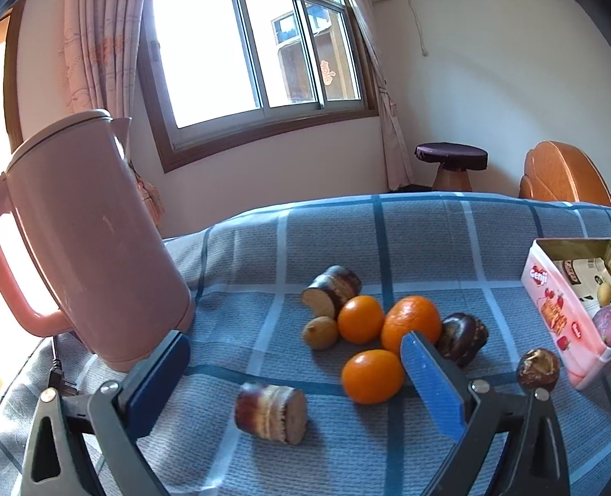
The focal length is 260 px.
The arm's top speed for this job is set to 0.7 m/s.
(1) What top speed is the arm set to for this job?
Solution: 0.7 m/s
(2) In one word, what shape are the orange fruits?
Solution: Round
(3) From the camera, how far is the pink kettle at (94, 242)? (Unit: mm) Tell me briefly.
Solution: Its depth is about 149 mm.
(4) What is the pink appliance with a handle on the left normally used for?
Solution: Boiling water
(5) Which has the larger distance to the camera, the small tan fruit at (321, 332) or the blue checked cloth at (334, 454)? Tell me briefly.
Solution: It would be the small tan fruit.
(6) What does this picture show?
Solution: A robot gripper reaches over a plaid-covered table holding a pink kettle, orange fruits, pieces of cut stalk, chestnut-like items and a pink box, with a window behind.
